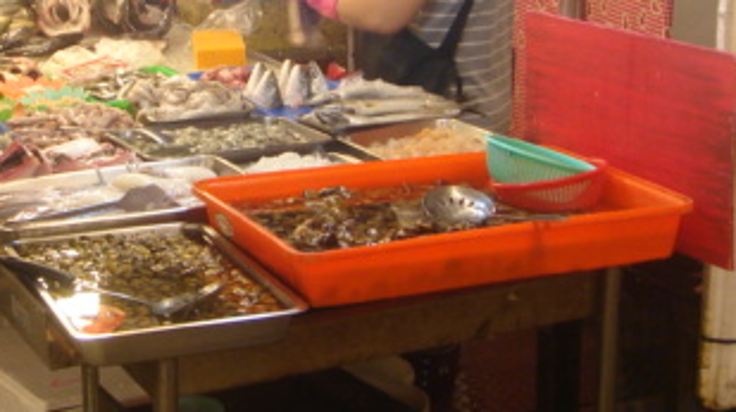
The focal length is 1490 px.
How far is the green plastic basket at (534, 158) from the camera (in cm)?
340.4
